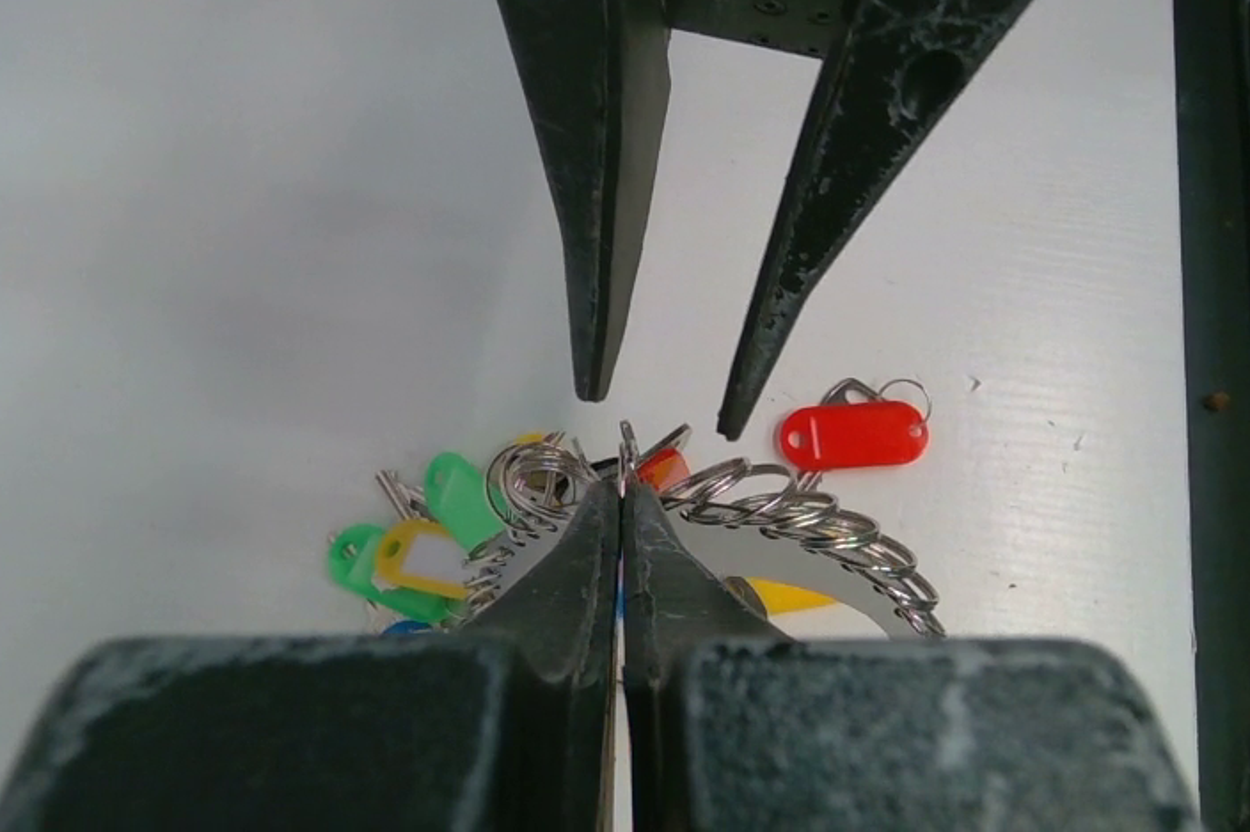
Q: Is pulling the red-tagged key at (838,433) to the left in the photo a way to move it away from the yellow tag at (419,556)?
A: No
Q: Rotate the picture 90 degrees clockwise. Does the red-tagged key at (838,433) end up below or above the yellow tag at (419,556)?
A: Below
